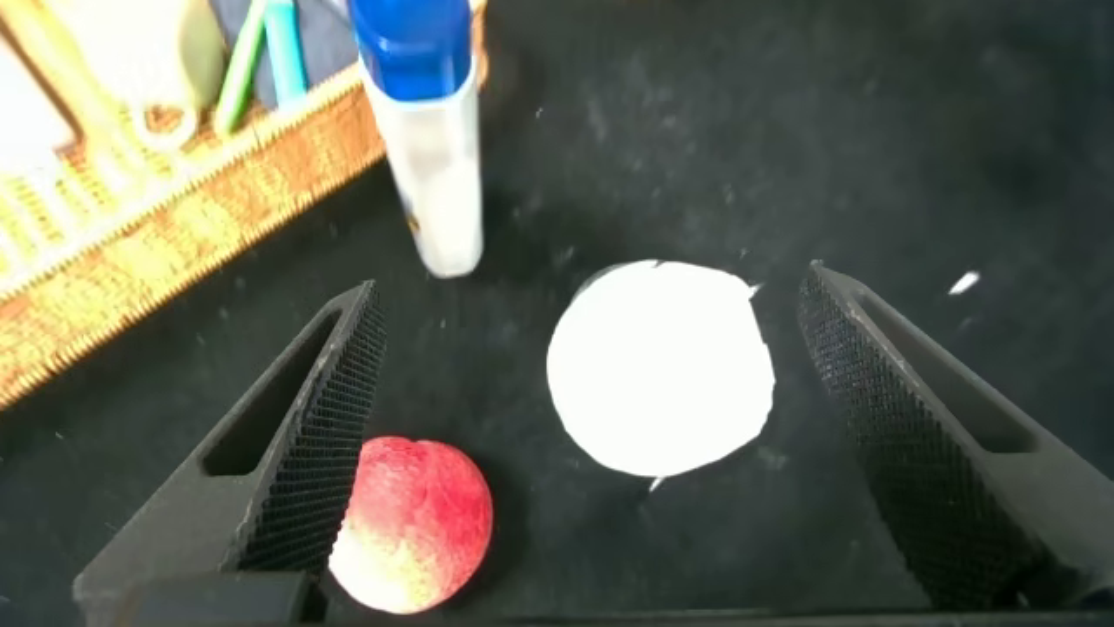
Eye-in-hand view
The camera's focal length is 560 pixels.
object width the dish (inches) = 4.1
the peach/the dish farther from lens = dish
